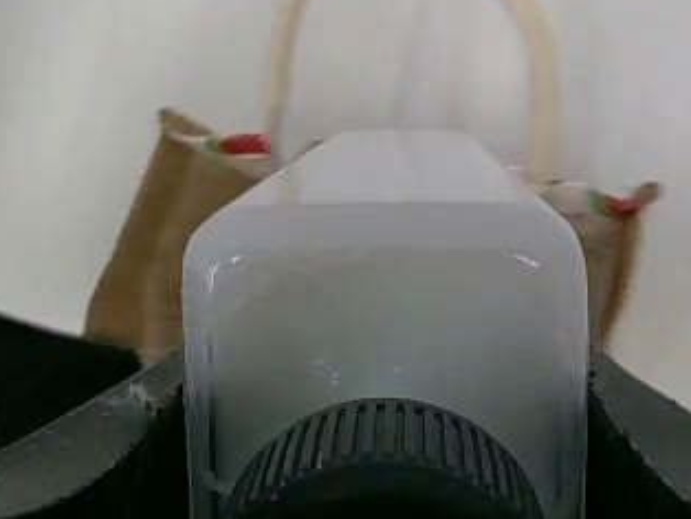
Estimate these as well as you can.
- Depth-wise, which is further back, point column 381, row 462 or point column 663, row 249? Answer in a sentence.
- Of point column 381, row 462 and point column 663, row 249, the camera is farther from point column 663, row 249.
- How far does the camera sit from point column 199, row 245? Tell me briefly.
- Point column 199, row 245 sits 0.104 m from the camera.
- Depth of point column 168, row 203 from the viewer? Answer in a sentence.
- The image puts point column 168, row 203 at a depth of 0.391 m.
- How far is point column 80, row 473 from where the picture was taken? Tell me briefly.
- Point column 80, row 473 sits 0.080 m from the camera.
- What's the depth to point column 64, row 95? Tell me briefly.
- The depth of point column 64, row 95 is 0.559 m.
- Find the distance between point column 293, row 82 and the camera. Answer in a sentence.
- From the look of it, point column 293, row 82 is 0.530 m from the camera.
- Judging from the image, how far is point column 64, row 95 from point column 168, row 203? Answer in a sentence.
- Point column 168, row 203 lies at a distance from point column 64, row 95 of about 0.212 m.
